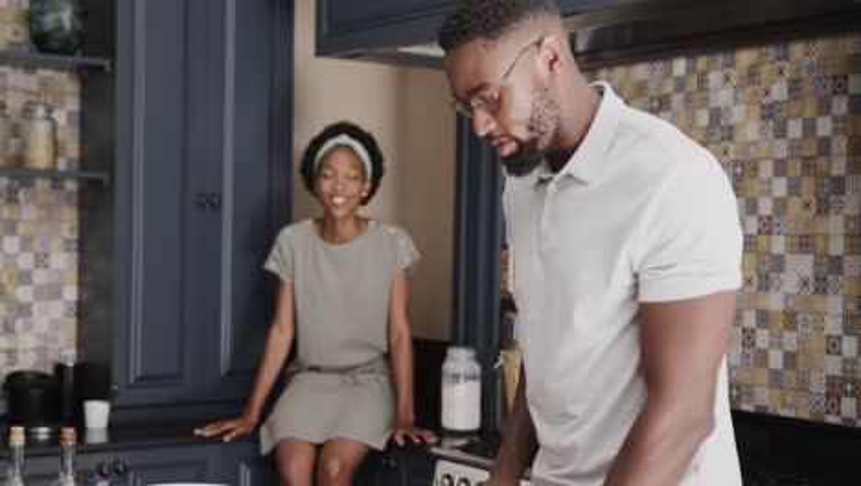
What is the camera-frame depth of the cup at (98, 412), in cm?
339.8
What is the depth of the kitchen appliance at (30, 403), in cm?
345.1
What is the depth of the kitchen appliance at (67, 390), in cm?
356.5
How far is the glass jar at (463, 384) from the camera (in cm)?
329.5
